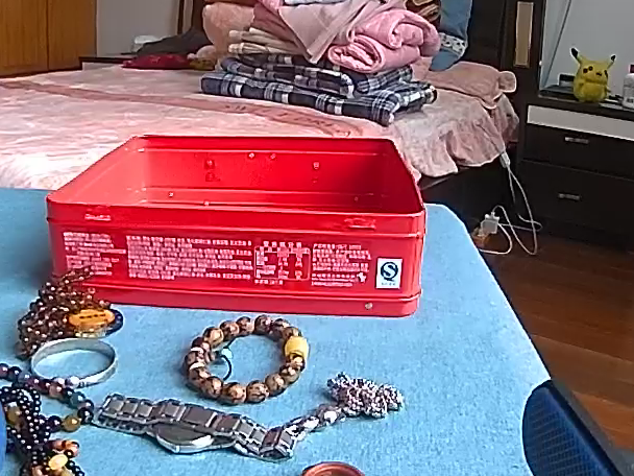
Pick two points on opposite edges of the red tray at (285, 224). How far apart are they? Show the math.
True span ≈ 23.7 cm
Edge pixels: (48, 218), (424, 228)
Apparent span = √((424 - 48)² + (228 - 218)²) = 376 px
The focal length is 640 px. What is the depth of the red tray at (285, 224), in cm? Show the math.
Distance = focal length · true span / apparent span = 640 · 23.7 / 376 = 40.3 cm
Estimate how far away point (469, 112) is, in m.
1.995
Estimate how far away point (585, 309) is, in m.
1.529
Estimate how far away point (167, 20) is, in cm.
358.1
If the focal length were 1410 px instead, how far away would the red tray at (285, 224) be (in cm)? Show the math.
Distance = focal length · true span / apparent span = 1410 · 23.7 / 376 = 88.9 cm
